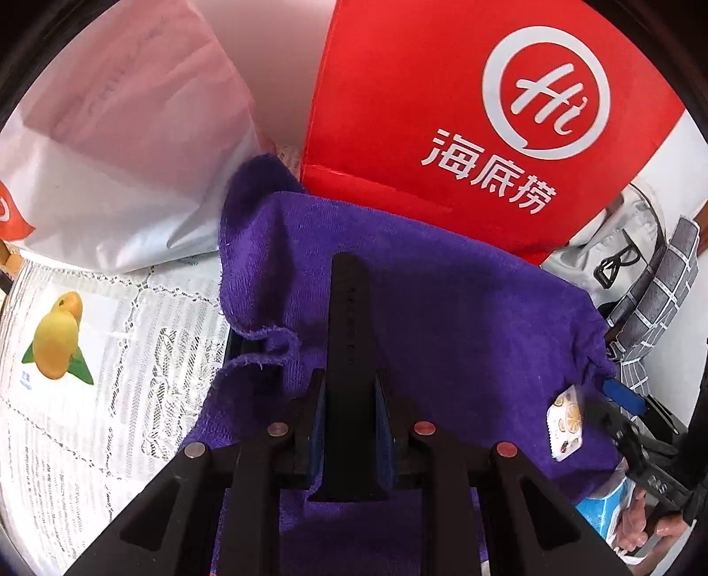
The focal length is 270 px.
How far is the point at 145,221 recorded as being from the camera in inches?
4.09

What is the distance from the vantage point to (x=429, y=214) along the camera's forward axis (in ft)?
0.56

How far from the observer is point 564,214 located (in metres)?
0.15

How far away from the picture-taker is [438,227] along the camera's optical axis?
7.03 inches

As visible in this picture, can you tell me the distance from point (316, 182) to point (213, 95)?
0.284 ft

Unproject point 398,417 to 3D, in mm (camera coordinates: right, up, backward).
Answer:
(16, -35, -82)

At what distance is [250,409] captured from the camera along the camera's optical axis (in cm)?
9.9

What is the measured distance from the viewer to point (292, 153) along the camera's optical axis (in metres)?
0.18

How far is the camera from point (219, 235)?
141 millimetres

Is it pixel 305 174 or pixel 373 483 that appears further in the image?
pixel 305 174

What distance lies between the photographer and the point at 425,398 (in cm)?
15.6

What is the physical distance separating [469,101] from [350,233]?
10.7 centimetres

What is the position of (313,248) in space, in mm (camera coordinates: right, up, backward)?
(-22, 37, -166)

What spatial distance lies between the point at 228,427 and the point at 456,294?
173 millimetres

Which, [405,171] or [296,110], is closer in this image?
[405,171]

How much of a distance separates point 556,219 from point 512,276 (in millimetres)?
62

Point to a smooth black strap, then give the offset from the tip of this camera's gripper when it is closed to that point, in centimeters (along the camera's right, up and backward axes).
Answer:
(349, 336), offset (0.0, 2.2, 1.1)
